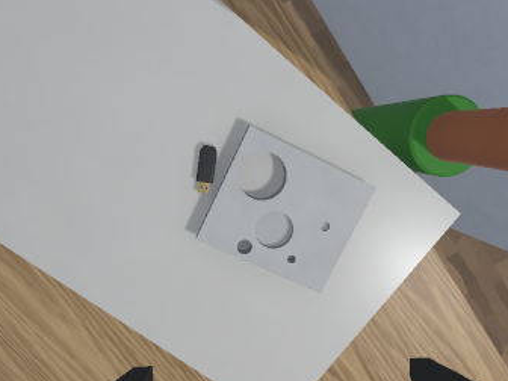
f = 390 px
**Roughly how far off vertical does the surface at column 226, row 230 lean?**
90 deg.

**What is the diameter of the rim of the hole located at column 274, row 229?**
42 millimeters.

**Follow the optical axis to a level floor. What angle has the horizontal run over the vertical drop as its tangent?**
10 deg.

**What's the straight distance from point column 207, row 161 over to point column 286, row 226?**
112 millimeters.

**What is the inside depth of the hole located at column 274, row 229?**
7 millimeters.

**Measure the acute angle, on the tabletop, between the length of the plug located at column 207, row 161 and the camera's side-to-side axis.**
81 deg.

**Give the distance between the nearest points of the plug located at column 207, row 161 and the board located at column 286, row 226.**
8 millimeters.

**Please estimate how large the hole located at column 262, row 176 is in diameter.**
53 millimeters.

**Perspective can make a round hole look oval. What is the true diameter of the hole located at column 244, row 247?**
17 millimeters.

